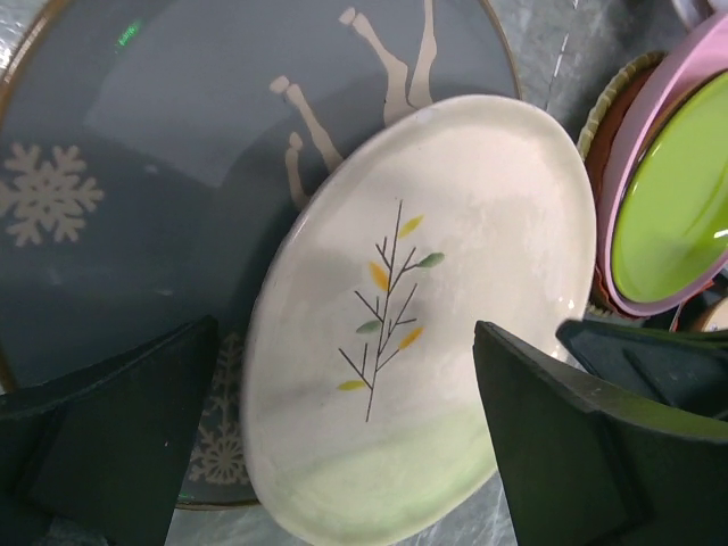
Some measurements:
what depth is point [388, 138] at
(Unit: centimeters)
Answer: 14.9 centimeters
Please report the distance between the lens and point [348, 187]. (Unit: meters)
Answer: 0.144 meters
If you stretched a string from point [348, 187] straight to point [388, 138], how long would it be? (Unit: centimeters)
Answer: 2.3 centimeters
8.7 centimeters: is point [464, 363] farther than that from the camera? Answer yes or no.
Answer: yes
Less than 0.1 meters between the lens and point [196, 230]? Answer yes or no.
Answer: no
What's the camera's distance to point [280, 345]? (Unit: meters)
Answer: 0.148 meters
